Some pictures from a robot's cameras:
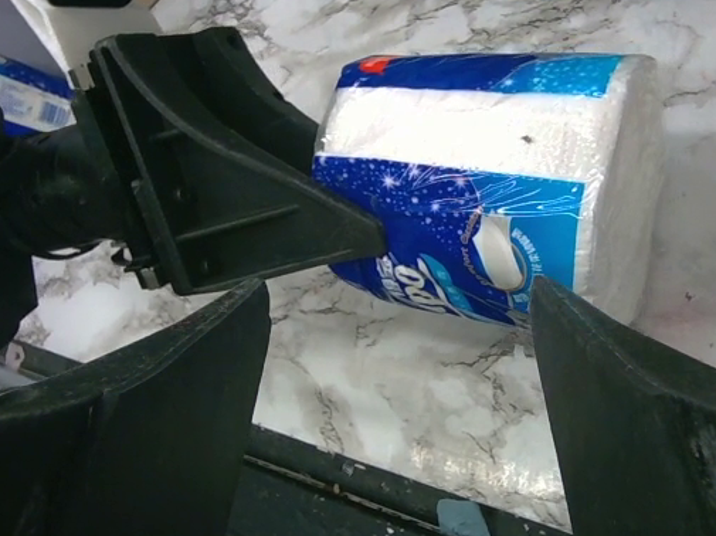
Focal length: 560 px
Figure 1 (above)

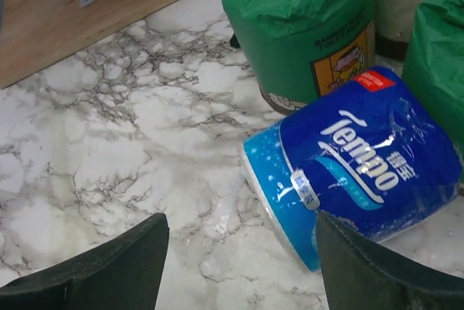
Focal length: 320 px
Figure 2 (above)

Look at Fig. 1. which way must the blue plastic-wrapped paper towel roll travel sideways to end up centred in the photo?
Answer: left
